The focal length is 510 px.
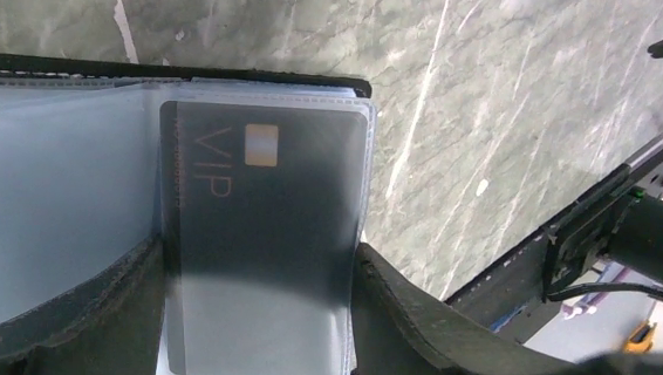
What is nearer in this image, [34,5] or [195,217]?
[34,5]

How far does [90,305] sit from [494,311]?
1.123ft

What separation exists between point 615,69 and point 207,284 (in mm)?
320

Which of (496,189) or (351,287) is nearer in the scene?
(351,287)

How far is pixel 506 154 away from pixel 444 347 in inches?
9.34

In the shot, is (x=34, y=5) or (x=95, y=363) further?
(x=34, y=5)

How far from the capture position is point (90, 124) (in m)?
0.123

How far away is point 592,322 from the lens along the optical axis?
1.958 ft

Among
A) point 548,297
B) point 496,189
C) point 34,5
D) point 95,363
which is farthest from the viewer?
point 548,297

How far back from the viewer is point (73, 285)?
0.133m

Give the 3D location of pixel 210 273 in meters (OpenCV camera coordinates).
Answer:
(-0.034, 0.024, 0.139)

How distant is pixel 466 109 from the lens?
0.249 metres

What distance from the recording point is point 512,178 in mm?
313

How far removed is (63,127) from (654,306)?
0.921 metres

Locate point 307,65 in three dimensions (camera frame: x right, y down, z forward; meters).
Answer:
(-0.009, -0.042, 0.173)

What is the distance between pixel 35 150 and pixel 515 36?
0.219 m

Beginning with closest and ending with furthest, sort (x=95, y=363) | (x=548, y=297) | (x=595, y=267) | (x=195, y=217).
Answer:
(x=95, y=363)
(x=195, y=217)
(x=548, y=297)
(x=595, y=267)

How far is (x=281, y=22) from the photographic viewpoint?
0.522 feet

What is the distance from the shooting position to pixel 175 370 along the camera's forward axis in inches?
5.81

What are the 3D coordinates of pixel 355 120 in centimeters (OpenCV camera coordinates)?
(0.6, -1.7, 12.7)

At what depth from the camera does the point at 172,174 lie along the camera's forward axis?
0.428ft

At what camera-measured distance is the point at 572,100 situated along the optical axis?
12.74 inches
